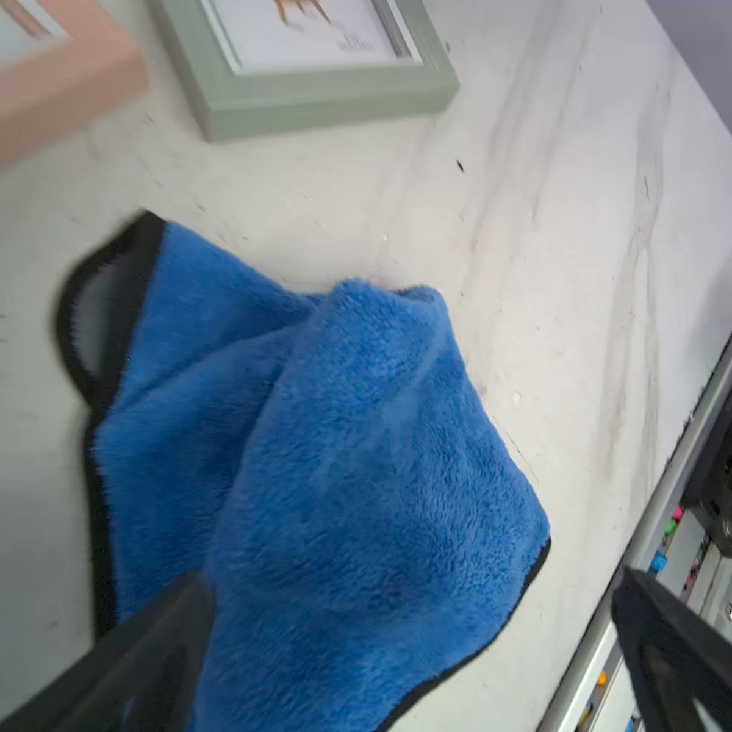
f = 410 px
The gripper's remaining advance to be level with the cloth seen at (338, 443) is 0.043 meters.
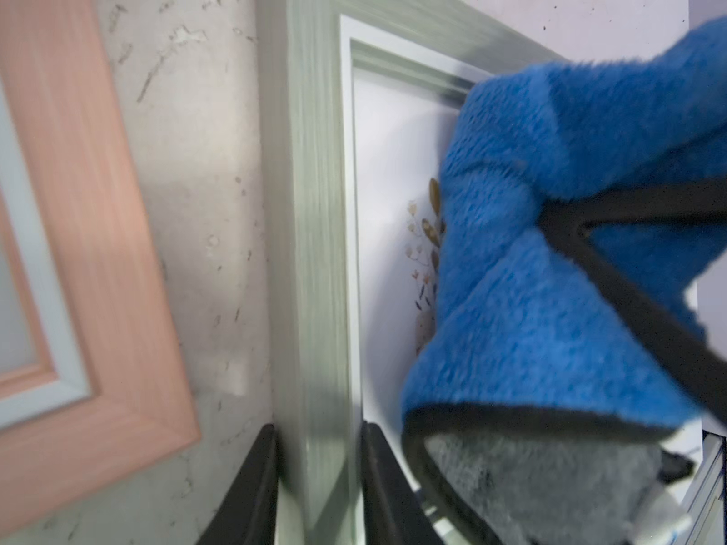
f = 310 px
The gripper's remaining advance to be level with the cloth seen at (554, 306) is 0.008 meters.
